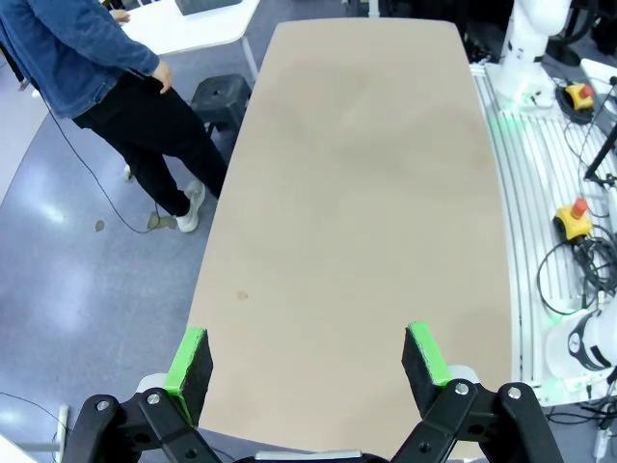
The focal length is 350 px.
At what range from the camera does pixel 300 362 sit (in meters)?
0.57

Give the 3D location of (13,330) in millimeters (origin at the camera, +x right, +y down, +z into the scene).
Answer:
(-2009, 629, 1710)

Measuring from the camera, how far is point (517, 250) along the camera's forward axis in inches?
28.86

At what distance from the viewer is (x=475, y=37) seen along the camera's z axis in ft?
6.59

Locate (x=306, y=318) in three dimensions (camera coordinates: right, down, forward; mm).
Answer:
(-3, 142, 606)

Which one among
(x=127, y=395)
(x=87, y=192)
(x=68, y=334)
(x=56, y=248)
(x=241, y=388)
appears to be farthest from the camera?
(x=87, y=192)

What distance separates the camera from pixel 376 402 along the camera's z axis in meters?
0.52

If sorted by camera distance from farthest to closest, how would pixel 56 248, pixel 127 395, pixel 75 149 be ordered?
pixel 75 149 → pixel 56 248 → pixel 127 395

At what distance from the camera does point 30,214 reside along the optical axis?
212.1 centimetres

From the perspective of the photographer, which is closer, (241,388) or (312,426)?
(312,426)

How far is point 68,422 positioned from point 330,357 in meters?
1.79

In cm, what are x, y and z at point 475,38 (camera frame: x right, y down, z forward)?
(119.8, -142.3, 200.5)

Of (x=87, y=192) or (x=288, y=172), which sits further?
(x=87, y=192)

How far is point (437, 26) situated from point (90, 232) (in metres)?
2.15

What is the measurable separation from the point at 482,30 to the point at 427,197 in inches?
87.85

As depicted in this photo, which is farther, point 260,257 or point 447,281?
point 260,257

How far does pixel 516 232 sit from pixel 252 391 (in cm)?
69.3

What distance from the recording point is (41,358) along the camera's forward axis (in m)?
1.60

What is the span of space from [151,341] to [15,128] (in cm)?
265.7

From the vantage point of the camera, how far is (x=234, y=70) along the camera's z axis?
7.799ft

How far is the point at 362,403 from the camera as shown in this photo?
20.77 inches

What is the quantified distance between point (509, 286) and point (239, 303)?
50.5 cm

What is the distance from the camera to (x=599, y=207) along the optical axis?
73.6 cm
